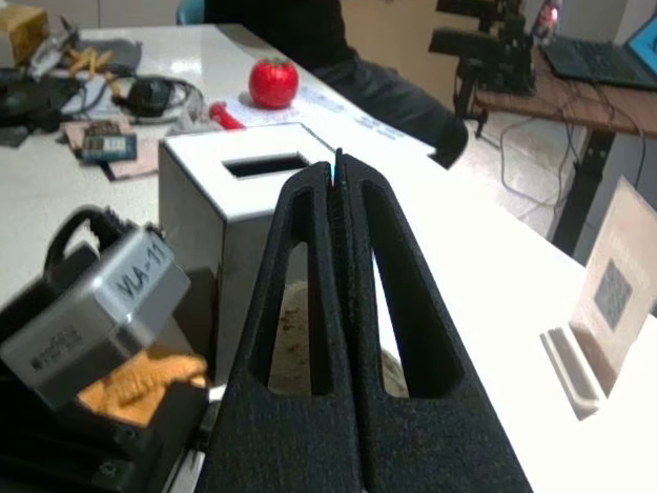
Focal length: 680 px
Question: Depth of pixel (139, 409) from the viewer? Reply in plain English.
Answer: Its depth is about 46.8 centimetres.

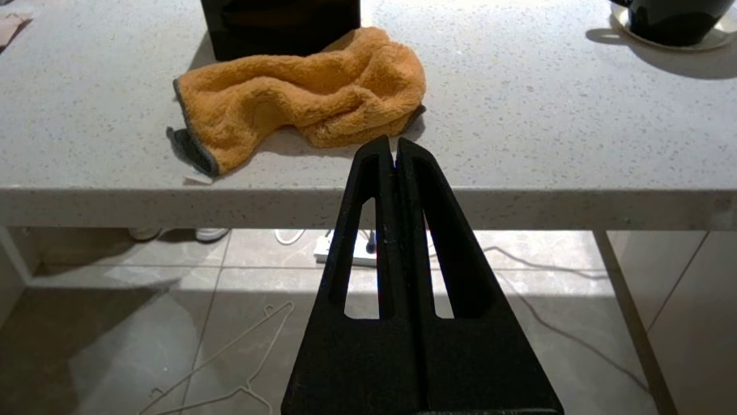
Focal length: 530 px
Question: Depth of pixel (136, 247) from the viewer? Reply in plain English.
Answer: Its depth is about 135.3 centimetres.

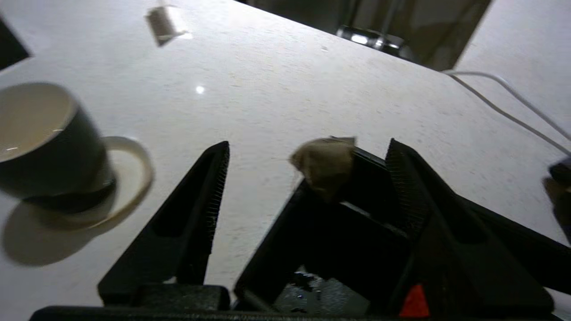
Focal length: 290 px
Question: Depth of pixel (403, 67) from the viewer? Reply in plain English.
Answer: Its depth is about 39.4 centimetres.

